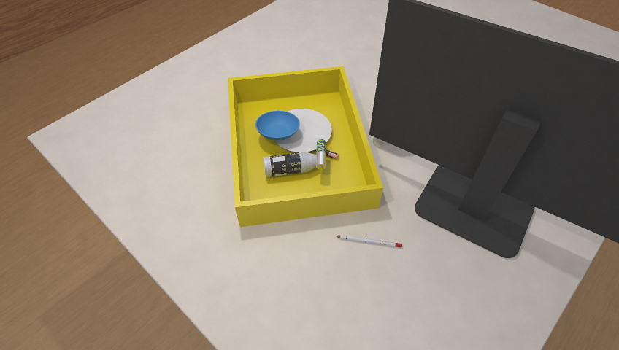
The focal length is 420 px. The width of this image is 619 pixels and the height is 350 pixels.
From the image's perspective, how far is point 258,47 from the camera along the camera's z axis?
4.174ft

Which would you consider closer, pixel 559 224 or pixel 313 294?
pixel 313 294

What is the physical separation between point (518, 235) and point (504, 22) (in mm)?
807

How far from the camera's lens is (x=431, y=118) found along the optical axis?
79.7 centimetres

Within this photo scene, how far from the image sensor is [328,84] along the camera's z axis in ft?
3.67

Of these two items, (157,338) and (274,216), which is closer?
(274,216)

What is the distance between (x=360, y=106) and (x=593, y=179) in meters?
0.56

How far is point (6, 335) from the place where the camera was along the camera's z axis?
5.260 feet

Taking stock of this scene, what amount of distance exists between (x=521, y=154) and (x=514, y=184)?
0.11 meters

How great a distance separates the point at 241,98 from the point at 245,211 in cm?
39.1

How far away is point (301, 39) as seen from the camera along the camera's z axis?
1.30 meters

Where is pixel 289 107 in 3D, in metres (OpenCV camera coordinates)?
(-0.053, -0.178, 1.103)

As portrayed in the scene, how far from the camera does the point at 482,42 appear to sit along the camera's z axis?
641 mm

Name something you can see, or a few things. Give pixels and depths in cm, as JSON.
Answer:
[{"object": "bottle", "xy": [289, 163], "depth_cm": 93.1}, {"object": "pen", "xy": [369, 240], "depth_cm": 85.1}, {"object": "plate", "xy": [307, 131], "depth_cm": 104.3}, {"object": "monitor", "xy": [499, 125], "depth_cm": 69.2}]

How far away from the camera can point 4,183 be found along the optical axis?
2056 millimetres

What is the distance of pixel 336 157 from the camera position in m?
0.98

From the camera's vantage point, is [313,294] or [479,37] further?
[313,294]

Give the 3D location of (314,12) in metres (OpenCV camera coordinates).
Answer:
(0.016, -0.538, 1.389)
